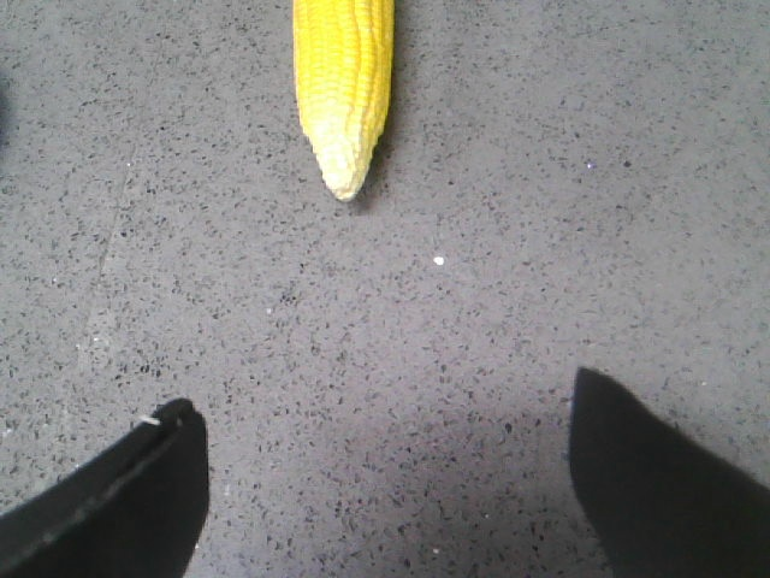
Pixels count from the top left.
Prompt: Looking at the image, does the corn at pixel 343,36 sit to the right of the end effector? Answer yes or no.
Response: No.

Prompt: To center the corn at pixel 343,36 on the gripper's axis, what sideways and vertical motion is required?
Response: Left by 2.1 centimetres, up by 7.7 centimetres.

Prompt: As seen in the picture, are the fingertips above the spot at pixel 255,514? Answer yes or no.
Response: Yes.

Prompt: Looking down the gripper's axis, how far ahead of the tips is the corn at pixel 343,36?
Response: 18.6 centimetres.

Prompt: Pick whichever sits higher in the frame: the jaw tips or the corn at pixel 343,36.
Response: The corn at pixel 343,36.

